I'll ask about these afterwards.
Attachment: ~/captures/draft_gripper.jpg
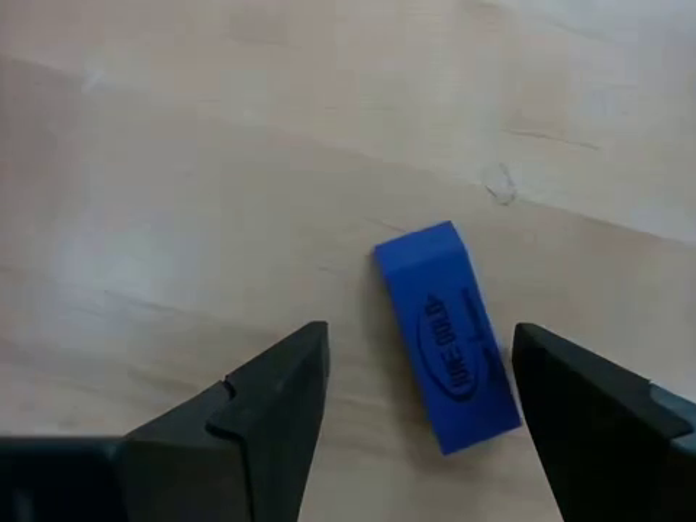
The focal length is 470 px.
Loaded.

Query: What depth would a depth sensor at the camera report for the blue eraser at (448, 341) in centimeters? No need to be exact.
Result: 10
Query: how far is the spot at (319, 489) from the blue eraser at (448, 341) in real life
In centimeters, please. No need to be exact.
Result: 5
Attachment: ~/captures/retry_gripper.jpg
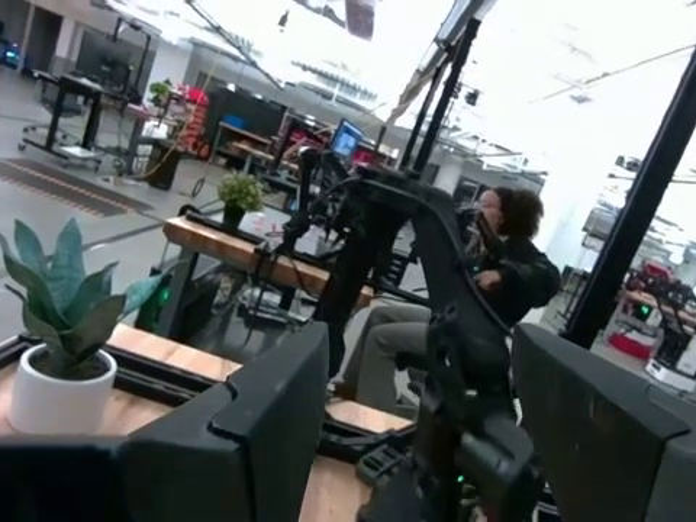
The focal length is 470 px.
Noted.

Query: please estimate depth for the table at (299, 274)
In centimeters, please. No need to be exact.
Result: 176
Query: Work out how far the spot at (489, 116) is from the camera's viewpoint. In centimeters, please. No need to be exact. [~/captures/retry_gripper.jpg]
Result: 481
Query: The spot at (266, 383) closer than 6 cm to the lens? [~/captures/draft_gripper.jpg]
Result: no
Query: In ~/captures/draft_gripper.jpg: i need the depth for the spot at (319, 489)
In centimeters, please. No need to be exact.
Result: 11
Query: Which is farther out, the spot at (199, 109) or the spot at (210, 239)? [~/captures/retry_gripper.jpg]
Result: spot at (199, 109)
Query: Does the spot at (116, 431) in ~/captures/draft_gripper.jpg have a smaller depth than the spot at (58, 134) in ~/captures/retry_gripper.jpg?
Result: yes
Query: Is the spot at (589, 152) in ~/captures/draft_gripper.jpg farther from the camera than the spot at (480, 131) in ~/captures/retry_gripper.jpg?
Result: no
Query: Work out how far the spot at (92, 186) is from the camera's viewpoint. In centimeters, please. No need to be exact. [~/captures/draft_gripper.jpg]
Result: 11
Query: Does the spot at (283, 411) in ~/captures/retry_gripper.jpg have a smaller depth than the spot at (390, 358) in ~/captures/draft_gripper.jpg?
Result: yes
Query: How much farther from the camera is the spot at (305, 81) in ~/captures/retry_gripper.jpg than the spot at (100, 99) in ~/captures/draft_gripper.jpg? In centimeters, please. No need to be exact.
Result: 494
